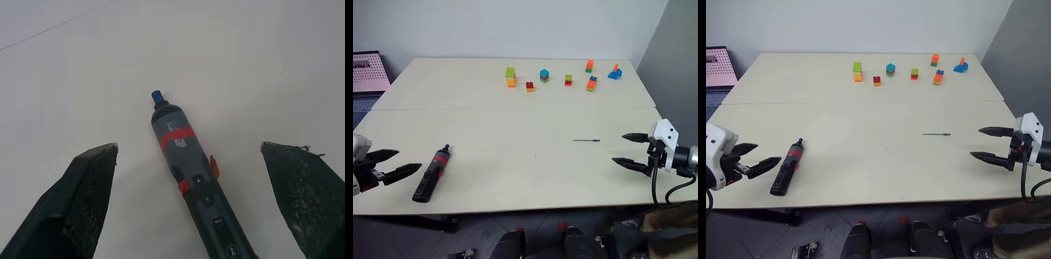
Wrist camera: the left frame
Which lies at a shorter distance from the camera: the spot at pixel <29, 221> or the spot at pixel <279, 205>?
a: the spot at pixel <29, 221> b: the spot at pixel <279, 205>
a: the spot at pixel <29, 221>
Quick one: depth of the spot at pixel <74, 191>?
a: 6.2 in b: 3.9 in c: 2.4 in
c: 2.4 in
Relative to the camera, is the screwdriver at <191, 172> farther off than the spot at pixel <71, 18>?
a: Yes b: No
b: No
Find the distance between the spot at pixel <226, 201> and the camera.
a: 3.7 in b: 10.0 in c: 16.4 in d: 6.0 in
d: 6.0 in
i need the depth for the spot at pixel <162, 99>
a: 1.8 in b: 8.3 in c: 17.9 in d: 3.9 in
b: 8.3 in
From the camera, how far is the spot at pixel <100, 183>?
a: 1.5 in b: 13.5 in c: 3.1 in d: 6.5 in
c: 3.1 in
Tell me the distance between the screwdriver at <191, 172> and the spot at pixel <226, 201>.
1.3 in
